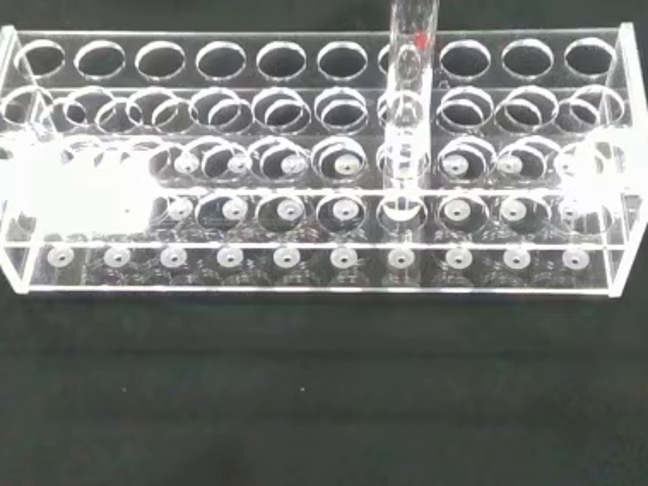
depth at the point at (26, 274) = 430 mm.
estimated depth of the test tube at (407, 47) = 366 mm.
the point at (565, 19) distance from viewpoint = 513 mm.
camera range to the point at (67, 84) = 416 mm.
